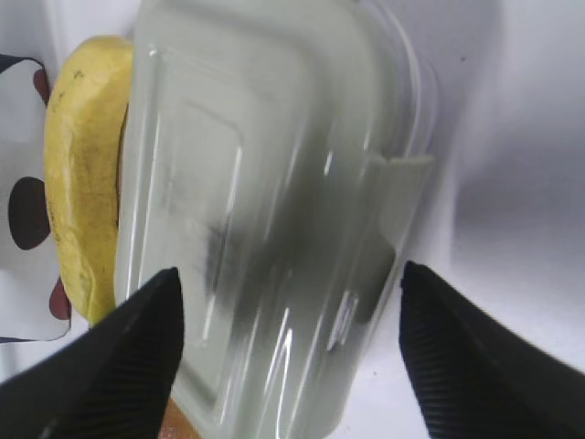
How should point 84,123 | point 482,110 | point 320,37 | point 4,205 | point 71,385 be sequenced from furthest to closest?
point 4,205 > point 84,123 > point 482,110 > point 320,37 > point 71,385

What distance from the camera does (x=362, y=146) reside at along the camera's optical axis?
9.0 cm

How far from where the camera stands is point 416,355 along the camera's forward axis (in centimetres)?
10.7

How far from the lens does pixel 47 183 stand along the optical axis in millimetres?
268

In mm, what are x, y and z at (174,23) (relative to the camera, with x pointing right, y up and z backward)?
(-32, 48, -121)

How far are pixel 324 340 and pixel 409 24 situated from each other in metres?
0.100

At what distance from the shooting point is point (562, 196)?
0.385 ft

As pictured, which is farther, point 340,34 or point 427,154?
point 427,154

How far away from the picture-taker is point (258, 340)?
115 millimetres

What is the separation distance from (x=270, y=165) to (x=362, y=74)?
0.029m

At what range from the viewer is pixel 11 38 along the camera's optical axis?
0.389m

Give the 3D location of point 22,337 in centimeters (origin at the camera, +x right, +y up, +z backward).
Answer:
(-21.2, -10.5, -35.2)

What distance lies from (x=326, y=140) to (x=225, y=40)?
3.8 centimetres

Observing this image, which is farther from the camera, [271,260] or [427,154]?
[427,154]

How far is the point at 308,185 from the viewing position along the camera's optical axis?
0.322 feet

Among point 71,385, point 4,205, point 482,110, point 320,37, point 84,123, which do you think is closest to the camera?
point 71,385

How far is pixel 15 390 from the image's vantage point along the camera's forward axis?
0.068m

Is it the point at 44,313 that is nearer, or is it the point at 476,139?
the point at 476,139

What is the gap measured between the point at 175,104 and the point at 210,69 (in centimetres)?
1.9

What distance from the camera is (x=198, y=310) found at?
0.133 meters

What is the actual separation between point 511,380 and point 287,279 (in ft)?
0.172

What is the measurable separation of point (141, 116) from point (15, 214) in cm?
22.7

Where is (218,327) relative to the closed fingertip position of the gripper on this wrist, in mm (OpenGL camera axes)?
(-20, -10, -5)

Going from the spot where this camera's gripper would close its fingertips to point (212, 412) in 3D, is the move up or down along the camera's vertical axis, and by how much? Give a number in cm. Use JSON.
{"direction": "down", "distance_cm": 3.7}

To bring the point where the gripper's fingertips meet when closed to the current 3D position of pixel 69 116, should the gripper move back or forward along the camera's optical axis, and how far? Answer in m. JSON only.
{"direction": "forward", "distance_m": 0.121}

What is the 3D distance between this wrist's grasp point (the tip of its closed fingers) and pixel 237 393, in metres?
0.031

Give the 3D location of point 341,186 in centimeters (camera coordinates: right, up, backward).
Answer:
(1.0, 0.4, -9.5)
